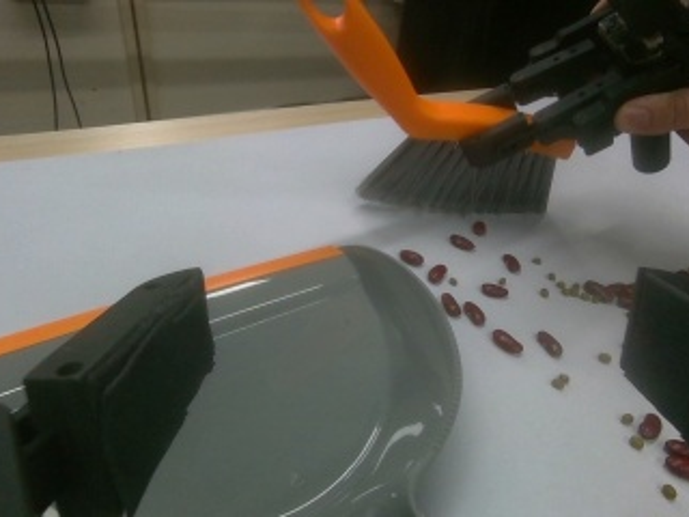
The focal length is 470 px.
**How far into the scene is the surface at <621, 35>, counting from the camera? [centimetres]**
about 24.1 centimetres

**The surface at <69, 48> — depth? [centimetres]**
about 117.3 centimetres

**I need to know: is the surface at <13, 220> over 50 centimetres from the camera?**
nope

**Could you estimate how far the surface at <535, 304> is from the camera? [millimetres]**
about 256 millimetres

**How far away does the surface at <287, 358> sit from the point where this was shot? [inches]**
about 8.1 inches

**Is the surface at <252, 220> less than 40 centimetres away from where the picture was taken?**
yep

